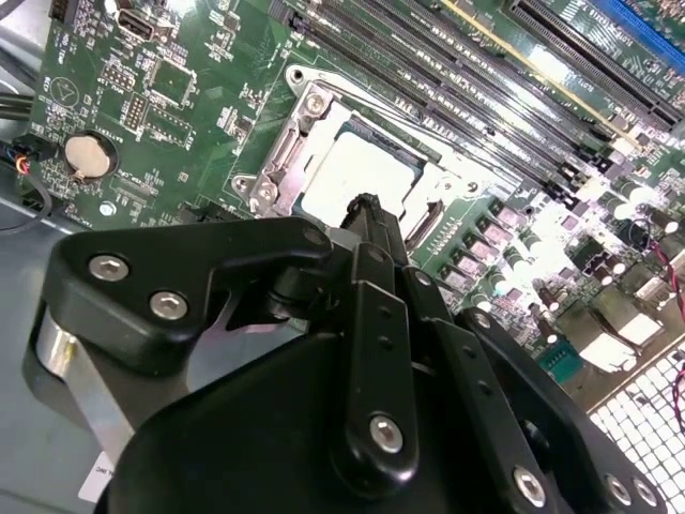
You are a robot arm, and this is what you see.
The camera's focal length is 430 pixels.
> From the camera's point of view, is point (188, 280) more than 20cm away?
nope
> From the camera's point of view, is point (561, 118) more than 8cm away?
yep
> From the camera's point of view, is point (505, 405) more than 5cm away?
yep
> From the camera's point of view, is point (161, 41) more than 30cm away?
nope
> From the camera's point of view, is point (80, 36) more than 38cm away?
nope
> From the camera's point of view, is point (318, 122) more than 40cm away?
nope
